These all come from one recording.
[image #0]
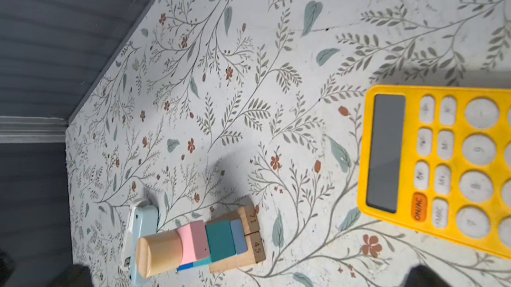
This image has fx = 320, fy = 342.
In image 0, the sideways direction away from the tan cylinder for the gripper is right.
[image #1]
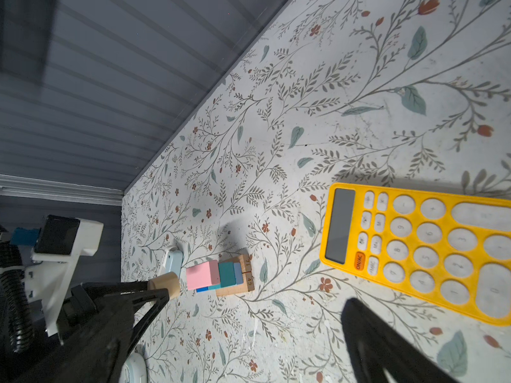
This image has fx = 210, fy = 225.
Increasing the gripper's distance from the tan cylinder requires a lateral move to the right.
